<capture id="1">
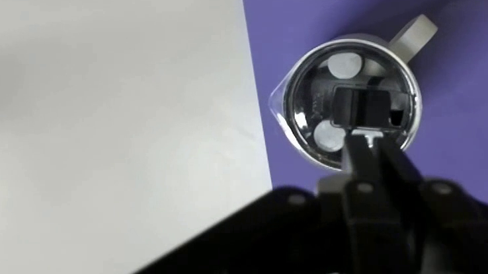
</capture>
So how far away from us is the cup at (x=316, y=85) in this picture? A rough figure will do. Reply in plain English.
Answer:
The camera is 31 cm from the cup at (x=316, y=85).
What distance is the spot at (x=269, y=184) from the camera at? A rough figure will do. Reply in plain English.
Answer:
Looks like 43 cm.
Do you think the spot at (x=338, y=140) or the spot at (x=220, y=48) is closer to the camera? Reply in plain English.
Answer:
Going with the spot at (x=338, y=140).
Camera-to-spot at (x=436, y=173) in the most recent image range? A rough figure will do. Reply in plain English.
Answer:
About 39 cm from the camera.
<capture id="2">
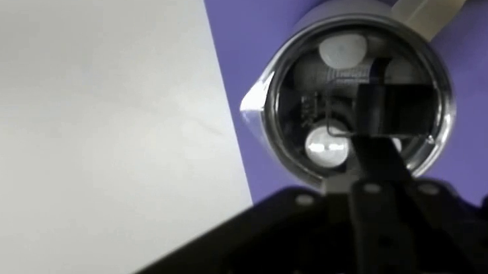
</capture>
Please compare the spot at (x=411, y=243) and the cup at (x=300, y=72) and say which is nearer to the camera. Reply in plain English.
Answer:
Looks like the spot at (x=411, y=243).
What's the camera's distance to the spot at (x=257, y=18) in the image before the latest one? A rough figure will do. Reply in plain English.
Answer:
40 cm from the camera.
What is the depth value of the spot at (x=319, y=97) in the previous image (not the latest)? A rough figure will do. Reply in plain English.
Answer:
Around 31 cm.
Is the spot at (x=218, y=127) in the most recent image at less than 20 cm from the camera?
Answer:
no
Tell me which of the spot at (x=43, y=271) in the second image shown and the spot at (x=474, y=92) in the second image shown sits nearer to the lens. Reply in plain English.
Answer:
The spot at (x=474, y=92) in the second image shown is nearer.
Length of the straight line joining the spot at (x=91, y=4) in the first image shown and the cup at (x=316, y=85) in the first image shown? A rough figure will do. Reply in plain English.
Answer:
Somewhere around 23 cm.
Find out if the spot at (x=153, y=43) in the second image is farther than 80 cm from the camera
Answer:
no
